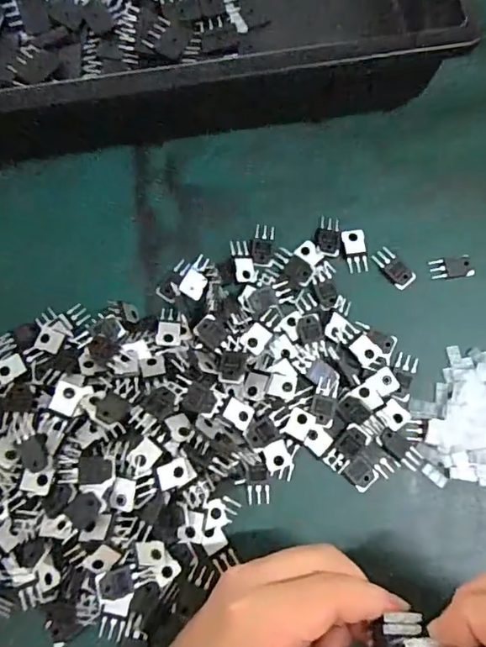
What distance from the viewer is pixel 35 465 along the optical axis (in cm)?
28.4

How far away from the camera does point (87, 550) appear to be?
0.29 metres

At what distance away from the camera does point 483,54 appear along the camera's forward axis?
0.42m

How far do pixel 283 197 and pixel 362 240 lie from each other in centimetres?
6.6

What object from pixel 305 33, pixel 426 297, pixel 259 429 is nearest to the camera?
pixel 259 429

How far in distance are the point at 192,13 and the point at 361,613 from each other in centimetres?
43.4

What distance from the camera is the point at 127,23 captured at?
40.1cm

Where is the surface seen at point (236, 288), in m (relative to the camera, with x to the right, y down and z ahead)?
(-0.004, -0.024, 0.343)

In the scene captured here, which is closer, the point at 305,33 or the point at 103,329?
the point at 103,329

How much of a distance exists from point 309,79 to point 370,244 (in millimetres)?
140

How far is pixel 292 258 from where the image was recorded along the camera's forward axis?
1.165 feet

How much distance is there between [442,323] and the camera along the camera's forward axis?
1.143 ft

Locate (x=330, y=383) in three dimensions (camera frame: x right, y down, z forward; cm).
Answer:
(5.7, 3.9, 32.7)

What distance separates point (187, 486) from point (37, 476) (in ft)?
0.28

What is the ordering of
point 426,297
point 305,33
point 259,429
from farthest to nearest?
point 305,33 > point 426,297 > point 259,429

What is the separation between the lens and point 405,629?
237 mm

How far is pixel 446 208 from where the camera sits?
0.37 meters

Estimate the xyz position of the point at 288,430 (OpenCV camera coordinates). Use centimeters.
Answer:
(2.9, 6.7, 31.7)

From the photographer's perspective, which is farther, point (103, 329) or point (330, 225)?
point (330, 225)

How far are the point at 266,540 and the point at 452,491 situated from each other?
12.0 cm

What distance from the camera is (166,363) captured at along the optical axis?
318 mm

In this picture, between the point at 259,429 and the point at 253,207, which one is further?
the point at 253,207

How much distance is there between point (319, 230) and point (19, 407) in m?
0.23
